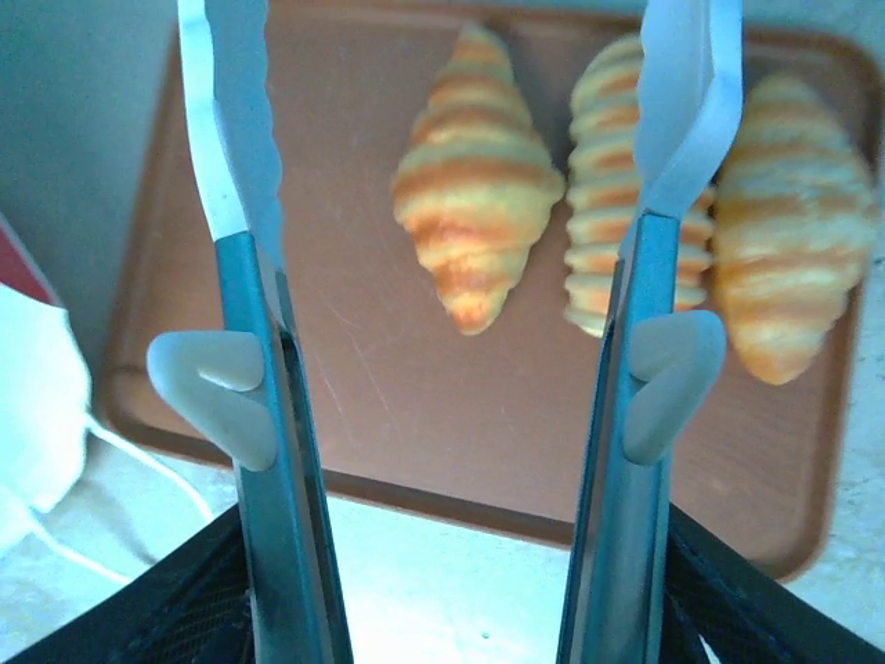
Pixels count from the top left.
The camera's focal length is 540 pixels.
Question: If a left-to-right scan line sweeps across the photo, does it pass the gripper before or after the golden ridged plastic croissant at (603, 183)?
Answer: before

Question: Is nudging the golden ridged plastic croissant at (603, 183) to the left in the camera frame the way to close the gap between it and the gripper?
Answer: yes

